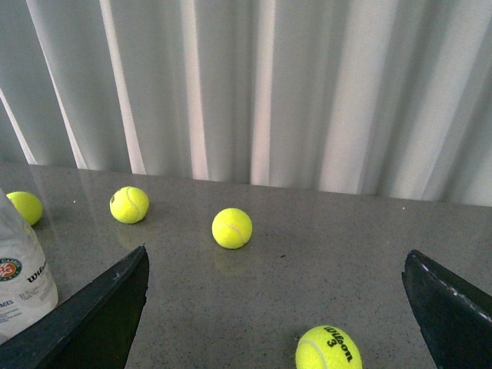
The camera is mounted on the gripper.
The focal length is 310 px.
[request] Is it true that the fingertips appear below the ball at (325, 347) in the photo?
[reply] no
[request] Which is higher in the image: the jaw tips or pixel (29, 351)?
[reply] the jaw tips
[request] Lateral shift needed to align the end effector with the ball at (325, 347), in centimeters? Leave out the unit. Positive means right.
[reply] 6.9
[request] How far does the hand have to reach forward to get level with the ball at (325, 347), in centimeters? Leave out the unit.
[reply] 10.4
